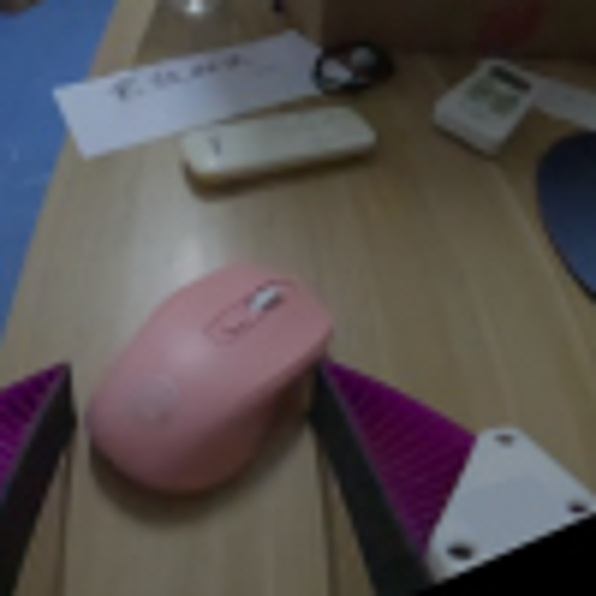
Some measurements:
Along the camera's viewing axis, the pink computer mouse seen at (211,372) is 181 millimetres out.
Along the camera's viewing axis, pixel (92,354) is 214 millimetres out.
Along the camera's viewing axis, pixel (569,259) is 279 millimetres out.
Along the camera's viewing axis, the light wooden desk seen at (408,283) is 262 millimetres out.
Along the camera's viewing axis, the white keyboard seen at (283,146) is 296 millimetres out.
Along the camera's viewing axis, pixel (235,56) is 383 millimetres out.
